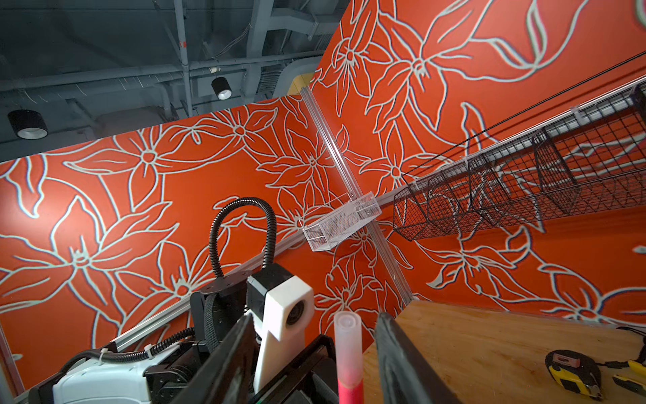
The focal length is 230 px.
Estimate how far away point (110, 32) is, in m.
2.211
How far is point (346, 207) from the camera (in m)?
0.753
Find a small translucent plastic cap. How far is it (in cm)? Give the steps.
Position in the image: (346, 318)
Endpoints: (335, 350), (362, 349)
Size in the image = √((362 - 335)² + (350 - 349)²) = 27 px
Physical size ≈ 1.5 cm
Distance = focal length × physical size / size in the image = 230 × 1.5 / 27 = 12.8 cm
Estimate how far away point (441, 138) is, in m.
0.610
